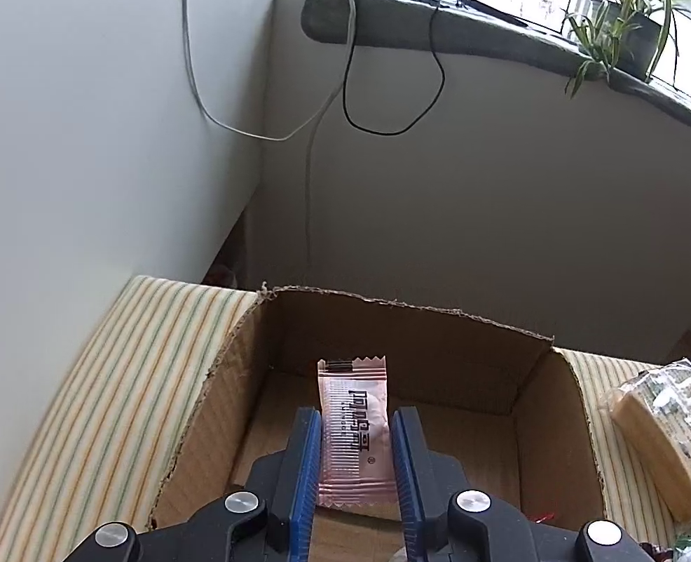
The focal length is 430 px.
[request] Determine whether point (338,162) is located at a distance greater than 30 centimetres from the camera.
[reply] yep
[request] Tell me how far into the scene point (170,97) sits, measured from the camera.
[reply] 31.2 centimetres
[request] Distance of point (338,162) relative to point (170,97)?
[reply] 34.6 centimetres
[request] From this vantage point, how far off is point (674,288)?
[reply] 67.7 centimetres
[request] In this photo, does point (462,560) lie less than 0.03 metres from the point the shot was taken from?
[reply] nope
